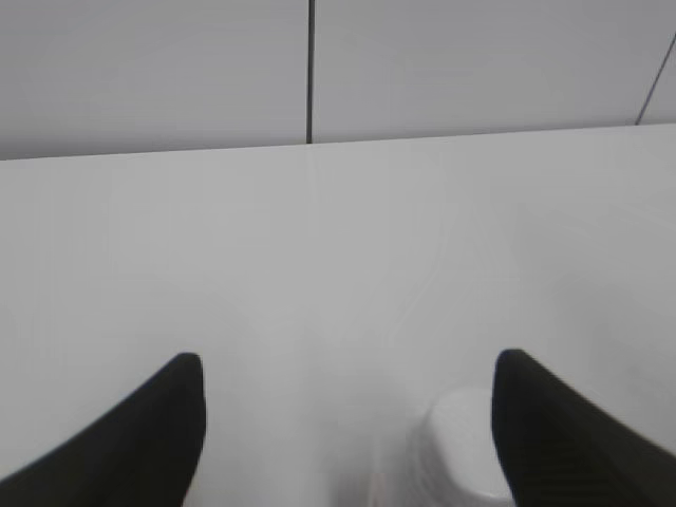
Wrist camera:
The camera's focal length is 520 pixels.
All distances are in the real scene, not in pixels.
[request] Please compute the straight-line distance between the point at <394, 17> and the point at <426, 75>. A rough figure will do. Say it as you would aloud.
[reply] Three inches.
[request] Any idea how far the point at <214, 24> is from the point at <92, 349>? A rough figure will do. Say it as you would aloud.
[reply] Twelve inches.
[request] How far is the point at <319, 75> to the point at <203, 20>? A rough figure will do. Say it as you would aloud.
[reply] Five inches.
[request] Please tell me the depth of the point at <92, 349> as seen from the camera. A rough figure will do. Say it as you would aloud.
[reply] Thirteen inches.
